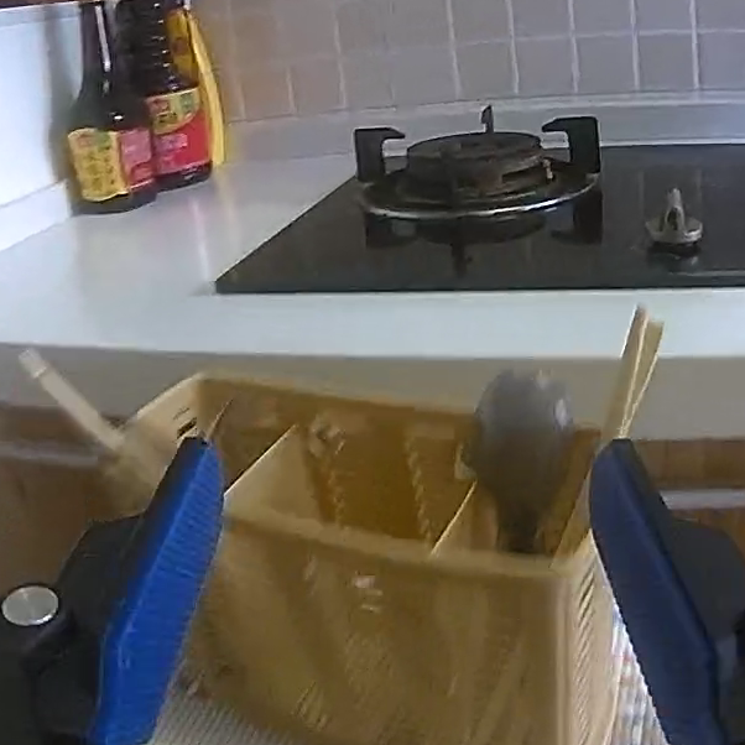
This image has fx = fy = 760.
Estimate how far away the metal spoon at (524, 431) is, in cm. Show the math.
Actual size ~ 5.3 cm
Endpoints: (498, 527), (540, 374)
Apparent size = sqrt((540 - 498)**2 + (527 - 374)**2) = 159 px
Depth = focal length * actual size / apparent size = 760 * 5.3 / 159 = 25.3 cm
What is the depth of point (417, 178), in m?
0.662
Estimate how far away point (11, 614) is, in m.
0.070
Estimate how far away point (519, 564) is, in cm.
18.5
